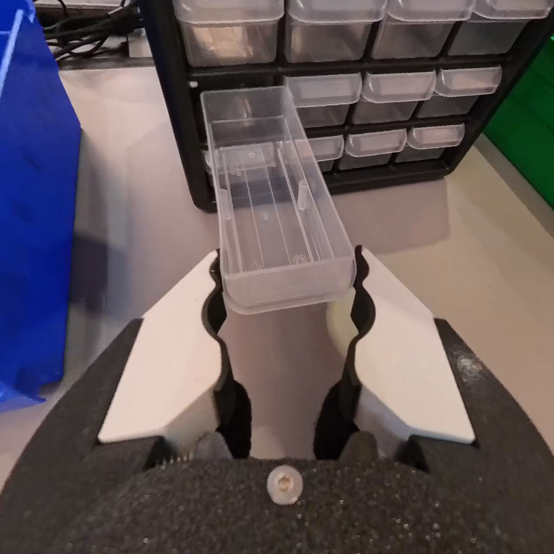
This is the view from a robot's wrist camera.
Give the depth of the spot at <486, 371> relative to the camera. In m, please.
That's 0.072 m.
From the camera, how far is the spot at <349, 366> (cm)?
It's about 7.5 cm away.
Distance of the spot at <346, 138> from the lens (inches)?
The spot at <346, 138> sits about 9.6 in away.
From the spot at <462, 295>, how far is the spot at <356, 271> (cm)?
Roughly 17.5 cm in a straight line.
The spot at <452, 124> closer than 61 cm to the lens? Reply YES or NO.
YES
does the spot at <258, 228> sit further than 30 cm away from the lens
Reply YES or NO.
NO
